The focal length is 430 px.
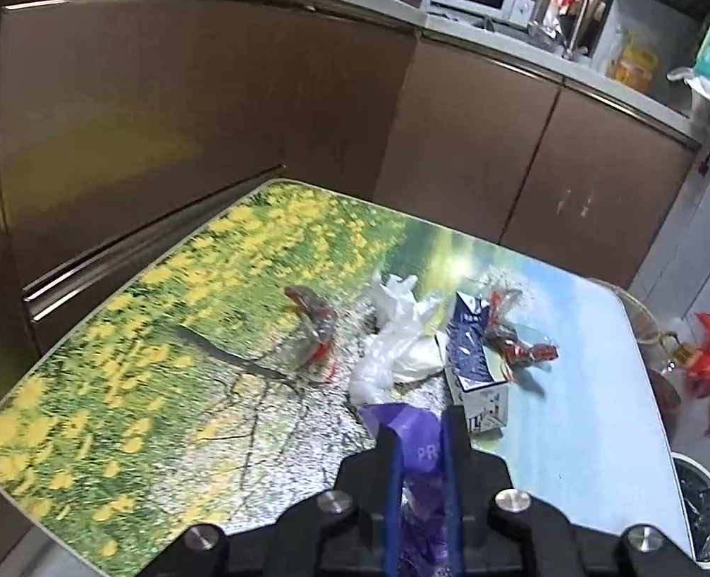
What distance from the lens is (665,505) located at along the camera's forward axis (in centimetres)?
27.5

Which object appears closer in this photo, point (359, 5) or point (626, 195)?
point (359, 5)

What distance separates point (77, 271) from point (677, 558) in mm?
566

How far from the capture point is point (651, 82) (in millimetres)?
1225

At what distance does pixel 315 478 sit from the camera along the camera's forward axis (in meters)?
0.272

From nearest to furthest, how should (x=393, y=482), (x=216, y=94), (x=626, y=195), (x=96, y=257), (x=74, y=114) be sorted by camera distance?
(x=393, y=482) → (x=74, y=114) → (x=96, y=257) → (x=216, y=94) → (x=626, y=195)

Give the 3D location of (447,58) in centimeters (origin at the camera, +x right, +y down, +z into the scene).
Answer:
(24.7, -67.8, 111.9)

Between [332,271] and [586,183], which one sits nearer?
[332,271]

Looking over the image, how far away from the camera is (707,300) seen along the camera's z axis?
2.844 ft

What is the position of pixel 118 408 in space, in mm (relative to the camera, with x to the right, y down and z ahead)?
(-181, 86, 282)

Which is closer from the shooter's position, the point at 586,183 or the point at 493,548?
the point at 493,548

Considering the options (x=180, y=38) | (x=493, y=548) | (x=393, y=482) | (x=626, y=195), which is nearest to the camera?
(x=493, y=548)

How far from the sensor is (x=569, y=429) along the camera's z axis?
344mm

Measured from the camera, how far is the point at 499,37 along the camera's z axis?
102.0 centimetres

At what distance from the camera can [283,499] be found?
0.254 metres

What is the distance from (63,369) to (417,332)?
310 mm

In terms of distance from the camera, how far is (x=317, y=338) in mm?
354

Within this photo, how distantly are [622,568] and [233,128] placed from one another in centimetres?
68.8

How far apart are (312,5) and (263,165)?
0.303 m

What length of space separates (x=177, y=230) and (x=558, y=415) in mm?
542

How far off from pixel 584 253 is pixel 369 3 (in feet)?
3.137

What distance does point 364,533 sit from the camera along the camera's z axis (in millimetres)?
72

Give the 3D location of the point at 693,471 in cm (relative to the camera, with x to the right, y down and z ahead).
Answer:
(60.2, 33.6, 55.3)
